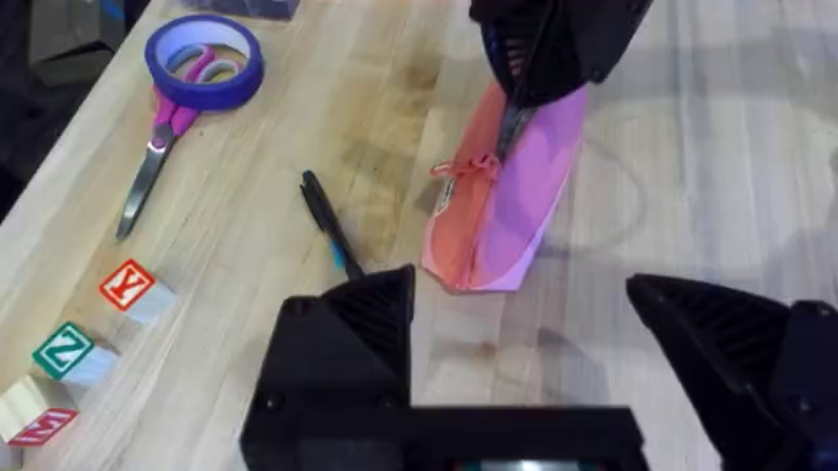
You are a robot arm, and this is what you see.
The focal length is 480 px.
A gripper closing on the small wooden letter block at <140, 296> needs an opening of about 4.0 cm.
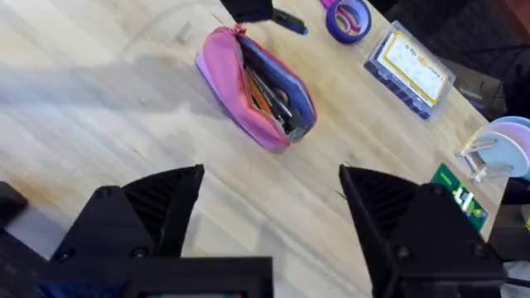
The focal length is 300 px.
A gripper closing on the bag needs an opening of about 12.0 cm.
